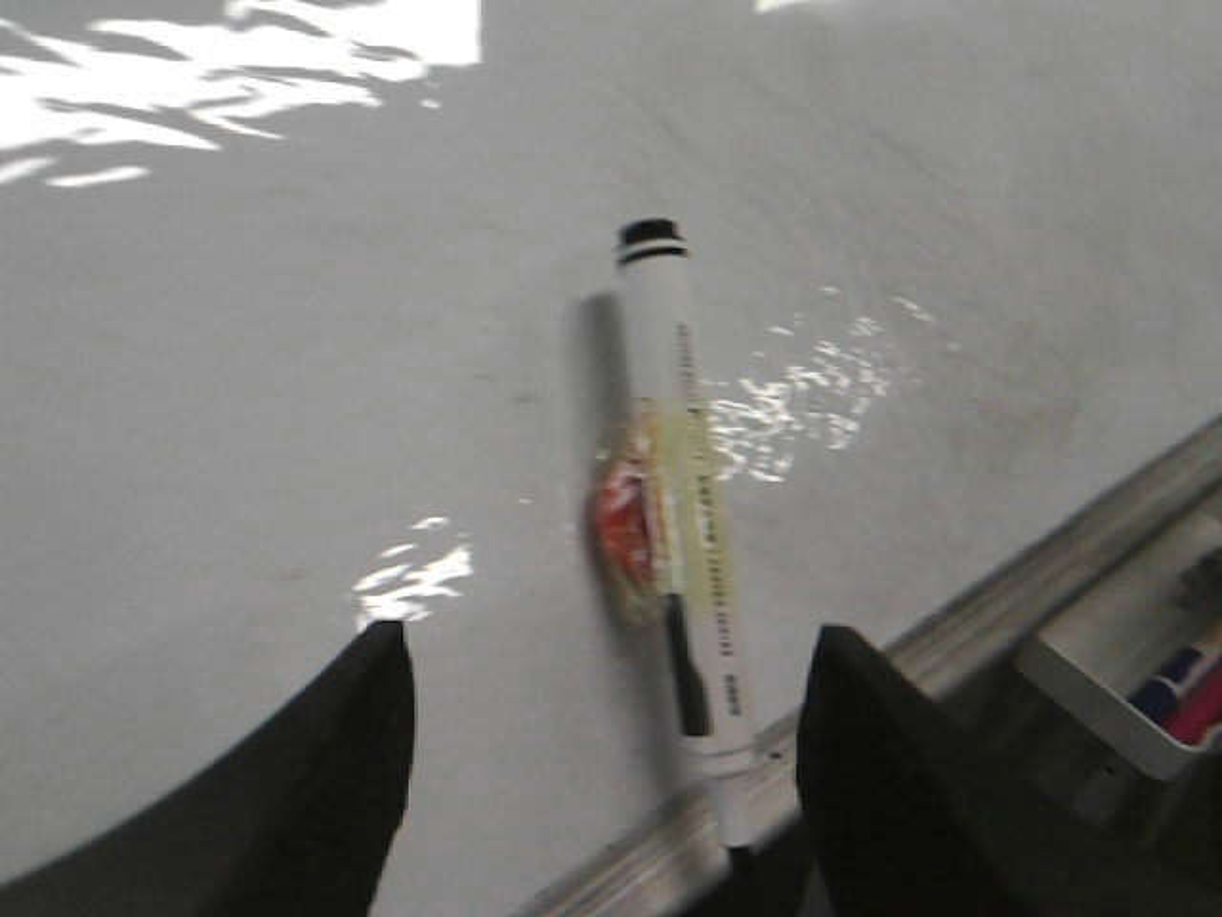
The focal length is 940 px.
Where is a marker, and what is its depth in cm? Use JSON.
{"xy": [684, 520], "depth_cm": 18.9}
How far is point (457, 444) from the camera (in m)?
0.199
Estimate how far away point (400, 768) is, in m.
0.103
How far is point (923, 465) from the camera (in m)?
0.263
